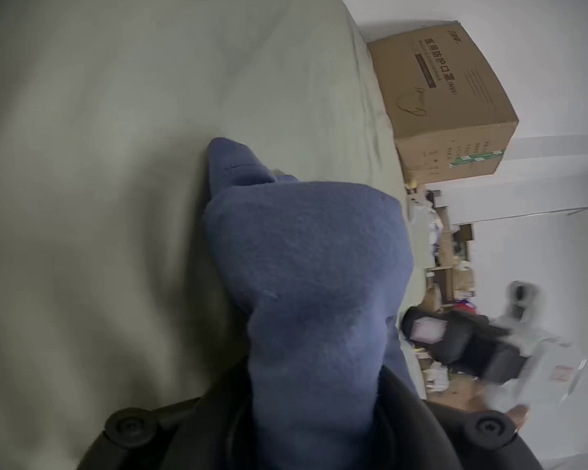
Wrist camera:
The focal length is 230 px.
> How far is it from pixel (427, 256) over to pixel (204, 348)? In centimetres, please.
About 82.7 cm.
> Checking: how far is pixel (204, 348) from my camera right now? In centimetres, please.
It's about 7.7 cm away.
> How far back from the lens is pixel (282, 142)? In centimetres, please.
The depth is 13.2 cm.
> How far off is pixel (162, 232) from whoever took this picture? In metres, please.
Roughly 0.070 m.
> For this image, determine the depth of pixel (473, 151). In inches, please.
27.7 in, roughly.
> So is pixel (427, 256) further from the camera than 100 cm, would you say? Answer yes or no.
No.
